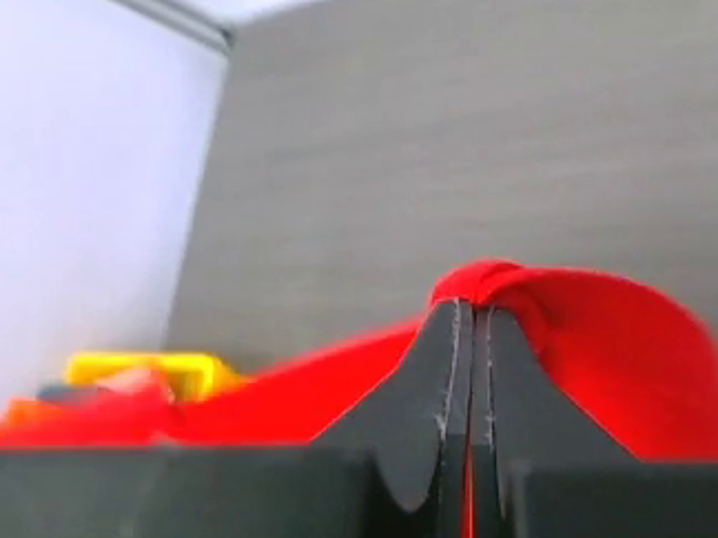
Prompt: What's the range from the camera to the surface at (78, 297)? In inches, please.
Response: I'd estimate 35.4 inches.

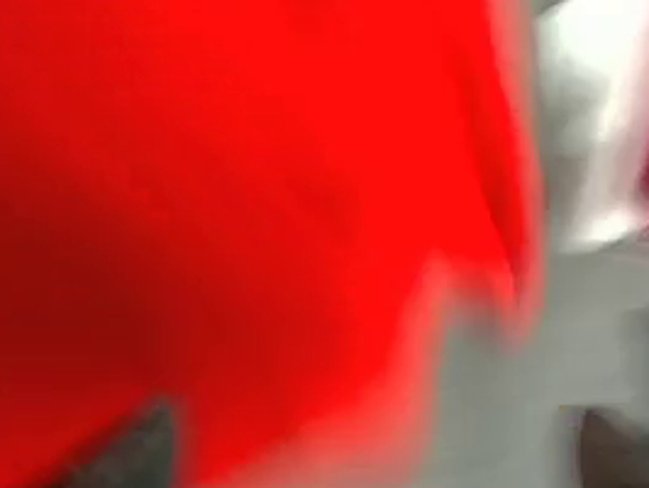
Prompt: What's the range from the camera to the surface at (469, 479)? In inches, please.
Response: I'd estimate 21.1 inches.

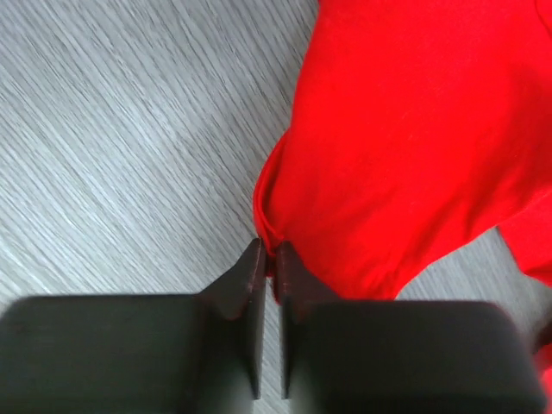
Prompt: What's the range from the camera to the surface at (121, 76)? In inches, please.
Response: I'd estimate 5.0 inches.

